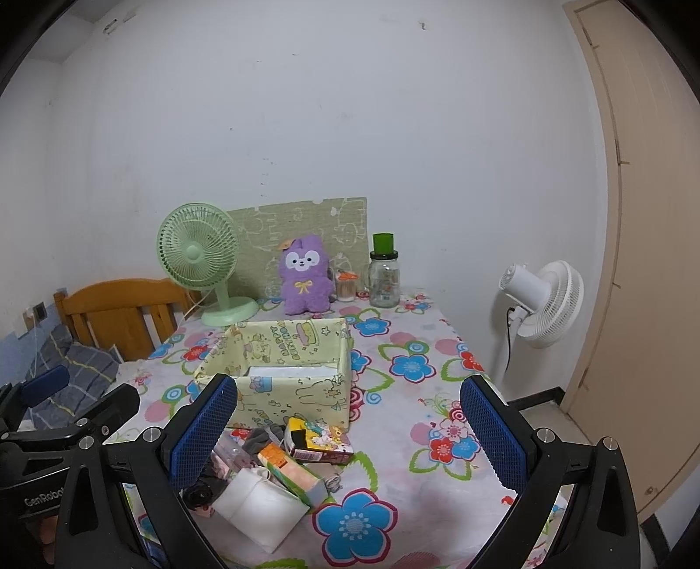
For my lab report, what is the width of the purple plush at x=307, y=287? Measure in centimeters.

Approximately 12.3 cm.

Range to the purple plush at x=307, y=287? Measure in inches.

Its depth is about 26.5 in.

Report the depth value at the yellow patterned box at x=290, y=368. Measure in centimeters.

Approximately 44.7 cm.

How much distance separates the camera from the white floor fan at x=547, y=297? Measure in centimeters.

It's roughly 63.0 cm from the lens.

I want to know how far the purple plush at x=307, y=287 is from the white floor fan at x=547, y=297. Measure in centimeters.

Around 68.9 cm.

